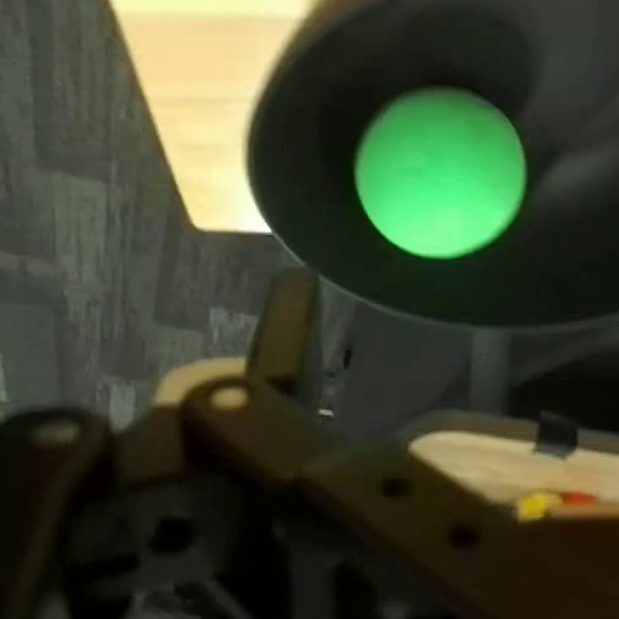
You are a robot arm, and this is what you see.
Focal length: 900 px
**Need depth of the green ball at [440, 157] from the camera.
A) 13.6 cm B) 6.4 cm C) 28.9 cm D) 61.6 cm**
C

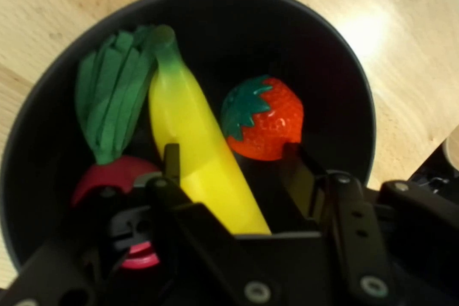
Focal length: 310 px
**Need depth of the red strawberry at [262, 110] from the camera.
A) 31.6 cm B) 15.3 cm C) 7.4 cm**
B

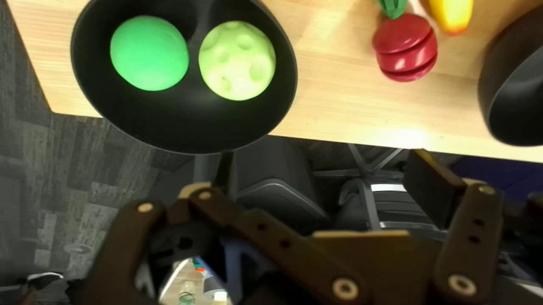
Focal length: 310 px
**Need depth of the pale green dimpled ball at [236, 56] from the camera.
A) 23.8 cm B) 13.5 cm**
A

